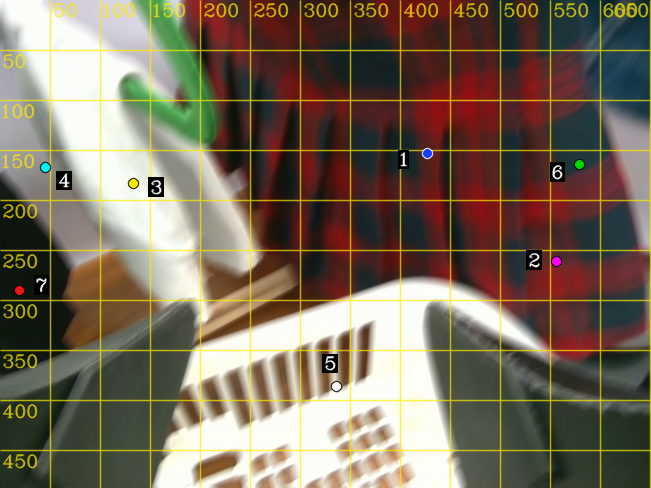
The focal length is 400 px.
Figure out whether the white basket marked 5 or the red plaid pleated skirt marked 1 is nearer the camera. the red plaid pleated skirt
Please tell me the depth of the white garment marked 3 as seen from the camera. 24 centimetres
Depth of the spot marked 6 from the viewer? 30 centimetres
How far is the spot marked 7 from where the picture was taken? 34 centimetres
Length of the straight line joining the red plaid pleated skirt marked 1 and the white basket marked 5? 27 centimetres
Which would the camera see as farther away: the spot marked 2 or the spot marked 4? the spot marked 4
